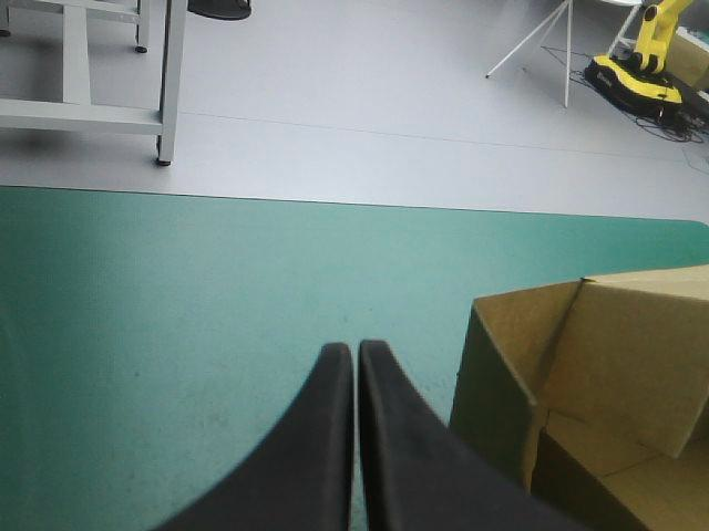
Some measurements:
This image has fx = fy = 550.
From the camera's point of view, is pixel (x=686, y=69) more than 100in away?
yes
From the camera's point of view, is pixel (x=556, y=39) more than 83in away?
yes
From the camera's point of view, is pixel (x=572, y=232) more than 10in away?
yes
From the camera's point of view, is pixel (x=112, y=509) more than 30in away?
no
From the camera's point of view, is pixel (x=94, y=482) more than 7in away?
yes
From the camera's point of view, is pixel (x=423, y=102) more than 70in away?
yes
